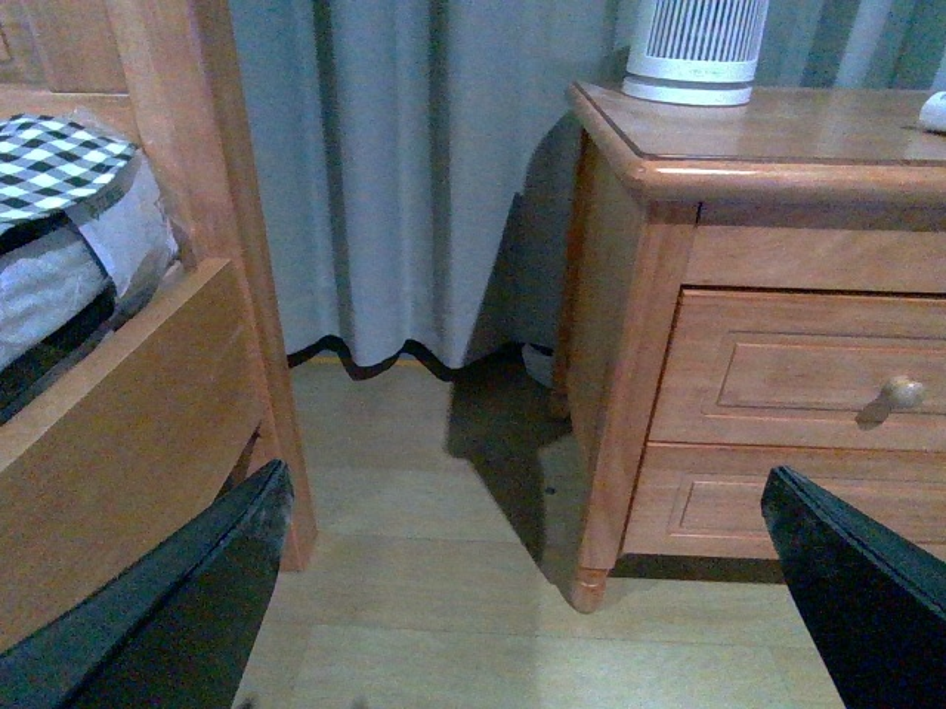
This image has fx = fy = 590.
What's the straight-line gap from fingertip to the nightstand near (636, 370)? Answer: 0.380 meters
